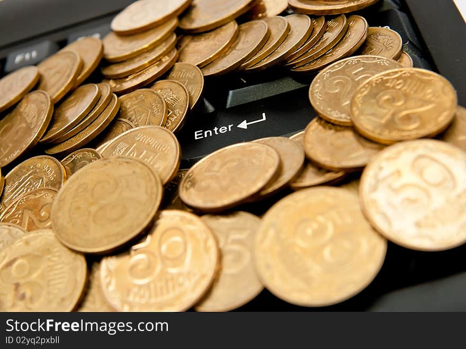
(1) Say the depth of the gold coin @ column 317, row 248. Roughly is fine.
Solution: I'd say 0.11 m.
(2) What's farther from the viewpoint: the spot at pixel column 77, row 240 or the spot at pixel column 261, row 127?
Solution: The spot at pixel column 261, row 127.
(3) How far into the scene is the spot at pixel column 423, row 280, counting from the camera? Roughly is fine.
Solution: The depth is 0.11 m.
(4) Would you say the spot at pixel column 182, row 234 sits under 0.049 m away from the camera?
Solution: No.
